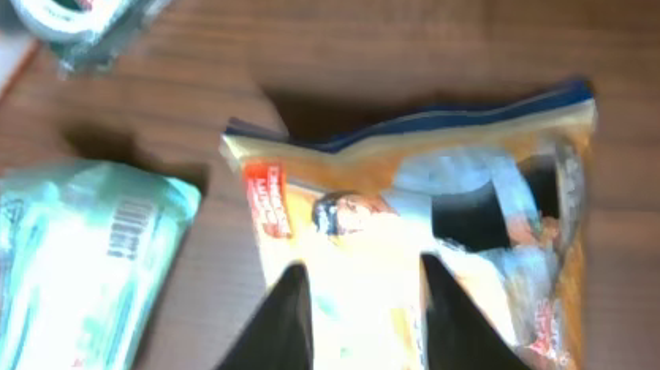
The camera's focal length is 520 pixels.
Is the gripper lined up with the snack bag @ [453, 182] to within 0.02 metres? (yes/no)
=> no
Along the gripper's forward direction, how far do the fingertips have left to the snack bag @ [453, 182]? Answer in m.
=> 0.076 metres
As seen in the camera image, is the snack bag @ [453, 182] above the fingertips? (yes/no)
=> yes
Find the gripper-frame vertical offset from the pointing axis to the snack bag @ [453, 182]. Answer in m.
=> 0.023 metres down
